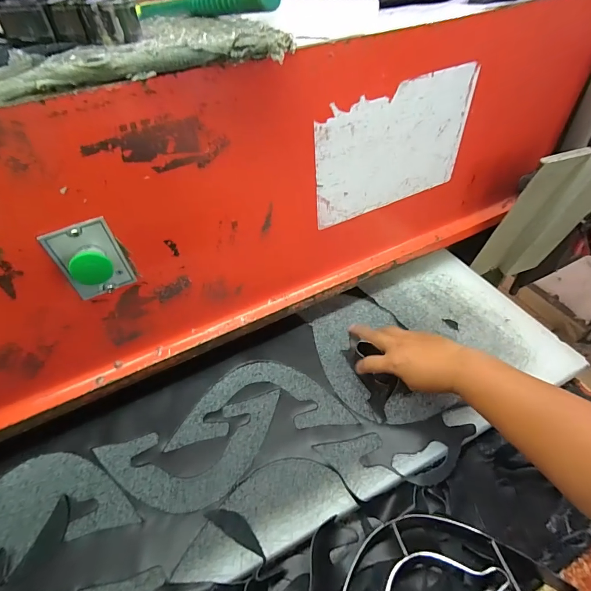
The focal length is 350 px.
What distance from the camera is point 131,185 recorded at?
34.5 centimetres

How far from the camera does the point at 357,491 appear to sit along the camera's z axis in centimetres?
42.6

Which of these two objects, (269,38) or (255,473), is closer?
(269,38)

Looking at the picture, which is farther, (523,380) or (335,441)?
(335,441)

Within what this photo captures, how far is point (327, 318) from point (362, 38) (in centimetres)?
40.0

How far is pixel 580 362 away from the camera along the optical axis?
523mm

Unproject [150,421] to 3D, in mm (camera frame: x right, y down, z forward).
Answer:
(-205, 178, 501)

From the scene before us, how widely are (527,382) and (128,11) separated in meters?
0.530

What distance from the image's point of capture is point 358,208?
511 mm

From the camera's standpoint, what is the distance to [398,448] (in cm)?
45.8

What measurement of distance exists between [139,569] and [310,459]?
21.8cm

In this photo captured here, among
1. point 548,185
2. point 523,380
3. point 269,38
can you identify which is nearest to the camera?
point 269,38

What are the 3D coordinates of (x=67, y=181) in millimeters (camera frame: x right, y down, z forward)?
(-209, -104, 319)

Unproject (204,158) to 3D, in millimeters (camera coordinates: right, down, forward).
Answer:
(-94, -142, 361)

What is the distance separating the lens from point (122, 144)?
1.045 ft

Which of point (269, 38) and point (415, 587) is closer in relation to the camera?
point (269, 38)

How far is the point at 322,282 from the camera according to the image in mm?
567

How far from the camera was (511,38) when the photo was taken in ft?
1.425

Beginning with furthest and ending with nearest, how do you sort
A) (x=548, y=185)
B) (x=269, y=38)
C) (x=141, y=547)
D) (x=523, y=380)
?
(x=548, y=185) → (x=141, y=547) → (x=523, y=380) → (x=269, y=38)

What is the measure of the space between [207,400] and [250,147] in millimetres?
354

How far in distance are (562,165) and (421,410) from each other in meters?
0.423

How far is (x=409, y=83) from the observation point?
413 mm

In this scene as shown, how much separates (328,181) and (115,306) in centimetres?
30.9
